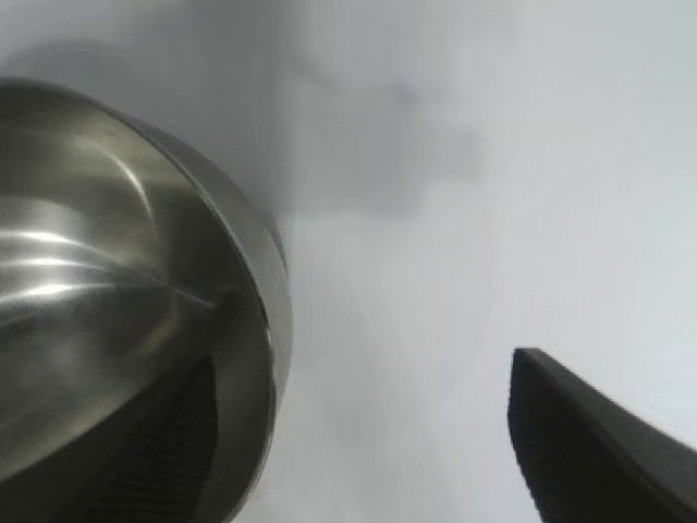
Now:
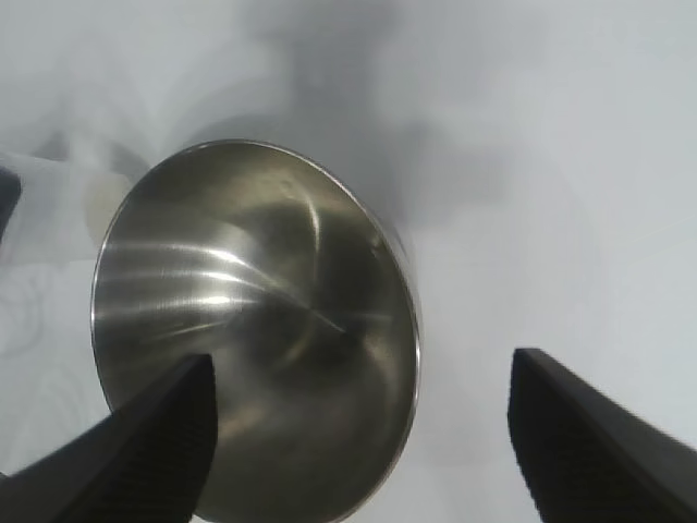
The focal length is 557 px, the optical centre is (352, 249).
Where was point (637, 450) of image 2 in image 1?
on the gripper
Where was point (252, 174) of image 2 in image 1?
[59, 132]
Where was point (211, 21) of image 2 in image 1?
out of view
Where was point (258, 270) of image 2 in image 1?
[95, 248]
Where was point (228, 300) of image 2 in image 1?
[63, 286]
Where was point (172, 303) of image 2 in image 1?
out of view
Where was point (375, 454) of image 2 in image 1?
[248, 454]
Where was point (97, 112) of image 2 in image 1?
out of view
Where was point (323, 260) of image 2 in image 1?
[176, 228]
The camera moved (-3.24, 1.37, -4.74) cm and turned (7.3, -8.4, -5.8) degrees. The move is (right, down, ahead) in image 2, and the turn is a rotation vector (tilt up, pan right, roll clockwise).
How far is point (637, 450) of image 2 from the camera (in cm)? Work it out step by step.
Same point in image 1: it moves with the camera, so can't triangulate
Depth by eye ≈ 7.9 cm
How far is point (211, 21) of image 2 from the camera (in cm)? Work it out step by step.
Same point in image 1: out of view, so can't triangulate
Depth by eye ≈ 40.9 cm
